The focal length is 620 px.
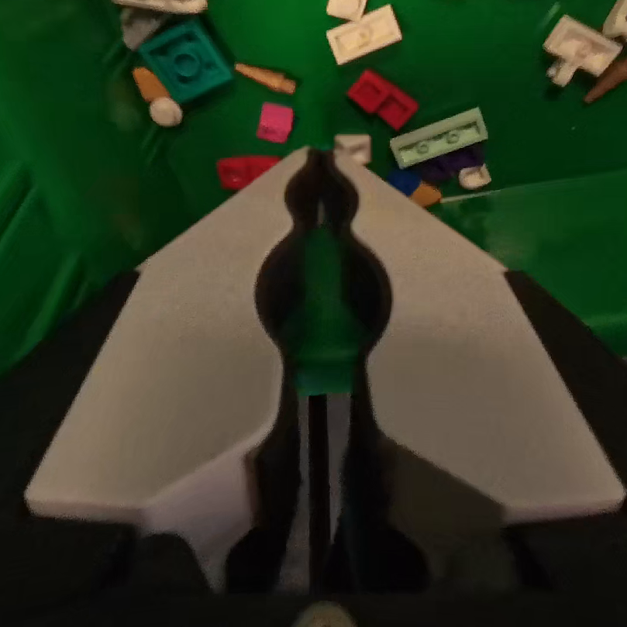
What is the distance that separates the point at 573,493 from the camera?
2.70 inches

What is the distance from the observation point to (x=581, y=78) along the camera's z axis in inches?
5.74

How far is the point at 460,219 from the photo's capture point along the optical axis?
0.169 m

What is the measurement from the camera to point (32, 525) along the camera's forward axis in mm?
68

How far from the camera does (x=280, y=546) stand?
22.2 centimetres

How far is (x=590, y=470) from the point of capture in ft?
0.231
